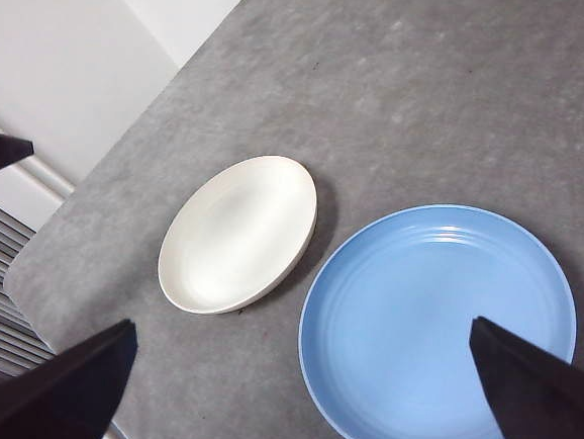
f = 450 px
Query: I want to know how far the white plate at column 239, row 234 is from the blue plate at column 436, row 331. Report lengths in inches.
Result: Somewhere around 9.8in.
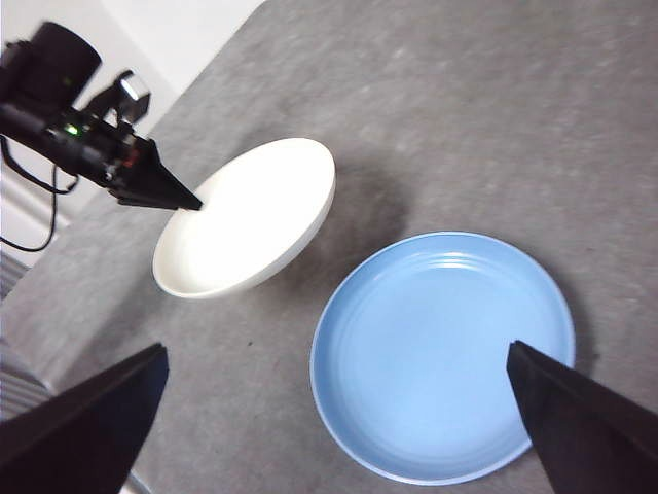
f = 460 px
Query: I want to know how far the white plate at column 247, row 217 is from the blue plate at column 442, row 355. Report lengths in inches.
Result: Somewhere around 9.4in.
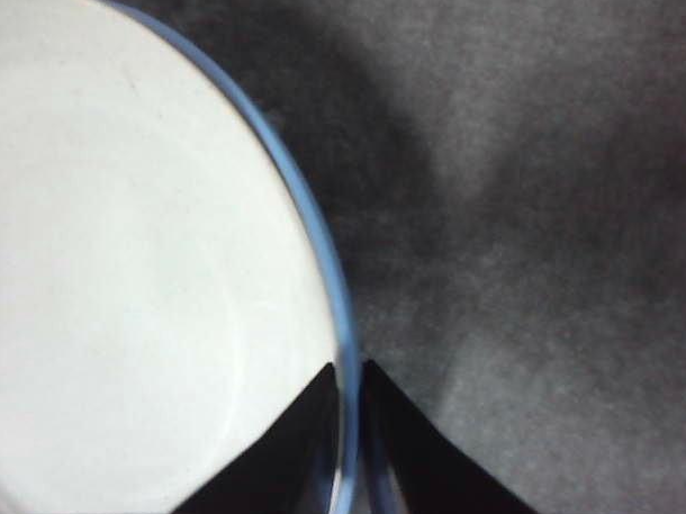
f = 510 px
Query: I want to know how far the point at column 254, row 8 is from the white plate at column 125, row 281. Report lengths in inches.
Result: Somewhere around 3.6in.
